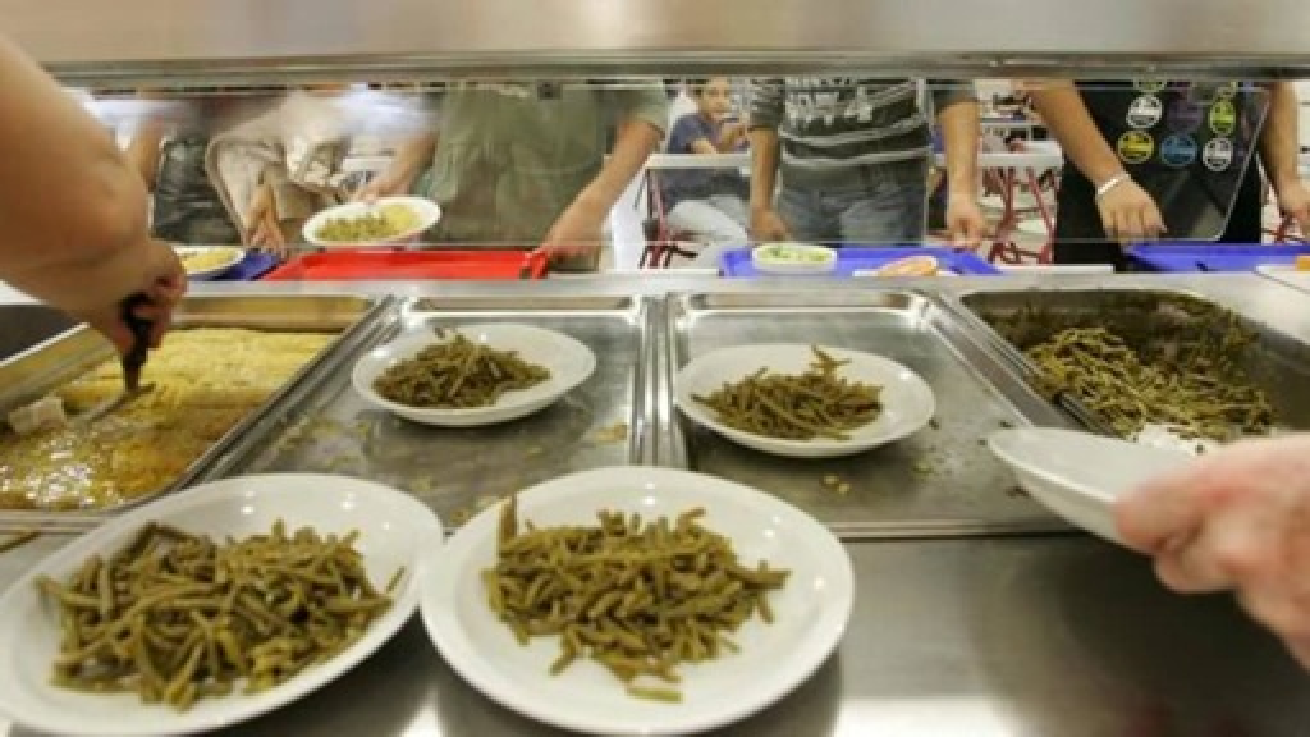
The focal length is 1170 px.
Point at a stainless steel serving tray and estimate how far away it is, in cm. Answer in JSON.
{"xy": [495, 446], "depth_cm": 104.7}
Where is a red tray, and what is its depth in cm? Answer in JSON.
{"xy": [410, 264], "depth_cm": 151.0}
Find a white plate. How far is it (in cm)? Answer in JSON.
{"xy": [797, 359], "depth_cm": 117.5}
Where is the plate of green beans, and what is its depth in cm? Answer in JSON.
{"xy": [804, 397], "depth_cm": 106.2}
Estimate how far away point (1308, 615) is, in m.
0.614
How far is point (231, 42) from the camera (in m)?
0.919
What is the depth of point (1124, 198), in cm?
119.1
